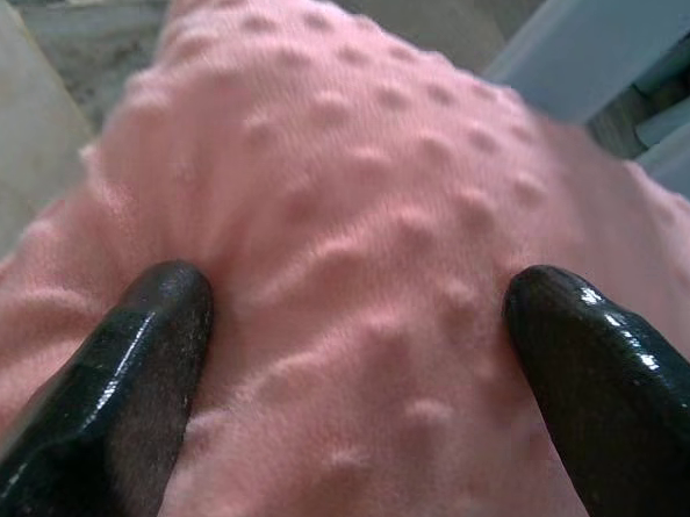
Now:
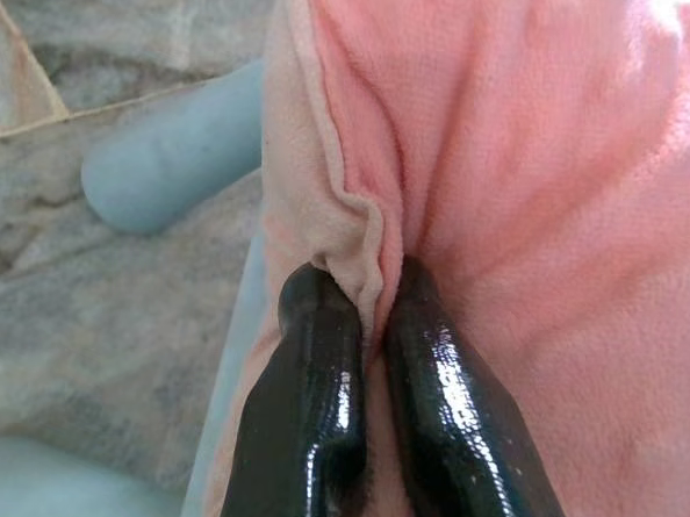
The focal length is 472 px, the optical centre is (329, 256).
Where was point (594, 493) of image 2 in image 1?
out of view
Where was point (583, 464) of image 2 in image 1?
out of view
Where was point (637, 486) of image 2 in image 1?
out of view
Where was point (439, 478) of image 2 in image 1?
on the gripper
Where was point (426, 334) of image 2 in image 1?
on the gripper
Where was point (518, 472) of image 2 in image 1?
on the gripper
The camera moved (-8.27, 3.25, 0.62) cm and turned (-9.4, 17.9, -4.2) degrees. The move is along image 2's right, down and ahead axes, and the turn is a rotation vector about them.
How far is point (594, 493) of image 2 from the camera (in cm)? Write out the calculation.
Same point in image 1: out of view, so can't triangulate
Depth: about 7.4 cm
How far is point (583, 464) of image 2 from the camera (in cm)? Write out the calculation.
Same point in image 1: out of view, so can't triangulate
Depth: about 7.5 cm
